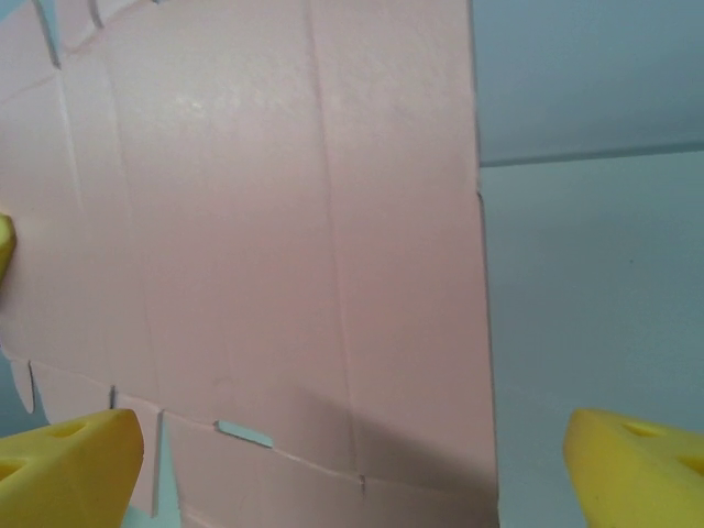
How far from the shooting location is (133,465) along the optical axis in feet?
0.30

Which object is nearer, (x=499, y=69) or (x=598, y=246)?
(x=598, y=246)

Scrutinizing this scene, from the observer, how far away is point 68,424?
0.08 m

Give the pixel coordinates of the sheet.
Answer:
(275, 219)

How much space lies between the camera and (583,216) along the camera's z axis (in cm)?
46.2

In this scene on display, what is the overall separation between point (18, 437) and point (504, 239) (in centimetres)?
49.6

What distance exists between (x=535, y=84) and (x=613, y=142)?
12.1 cm

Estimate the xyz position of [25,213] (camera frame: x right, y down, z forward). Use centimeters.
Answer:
(-17.9, -2.7, 23.2)

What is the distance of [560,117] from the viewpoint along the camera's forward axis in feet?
1.75

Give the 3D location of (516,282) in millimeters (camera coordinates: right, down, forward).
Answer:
(167, 19, 441)

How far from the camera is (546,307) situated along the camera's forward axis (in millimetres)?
394

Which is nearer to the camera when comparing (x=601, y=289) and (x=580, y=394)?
(x=580, y=394)

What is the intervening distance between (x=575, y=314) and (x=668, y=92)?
30.1 cm

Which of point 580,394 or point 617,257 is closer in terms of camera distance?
point 580,394

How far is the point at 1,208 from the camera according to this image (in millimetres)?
248

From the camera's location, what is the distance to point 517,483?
290 mm

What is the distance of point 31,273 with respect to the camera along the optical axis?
243 mm

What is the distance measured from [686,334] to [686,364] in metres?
0.03
